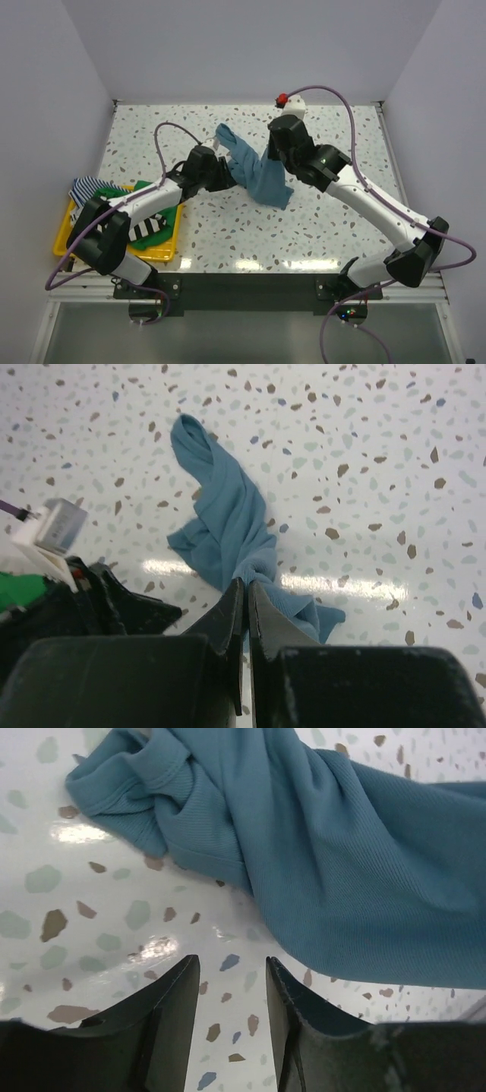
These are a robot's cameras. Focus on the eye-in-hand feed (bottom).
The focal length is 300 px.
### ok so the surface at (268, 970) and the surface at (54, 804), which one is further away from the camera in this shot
surface at (54, 804)

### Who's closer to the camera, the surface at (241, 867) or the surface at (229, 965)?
surface at (241, 867)

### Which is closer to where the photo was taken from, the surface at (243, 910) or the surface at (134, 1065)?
surface at (134, 1065)

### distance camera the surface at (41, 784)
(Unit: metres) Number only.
0.167

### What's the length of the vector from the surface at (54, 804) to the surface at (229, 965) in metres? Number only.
0.163

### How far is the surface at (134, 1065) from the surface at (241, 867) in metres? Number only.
0.162

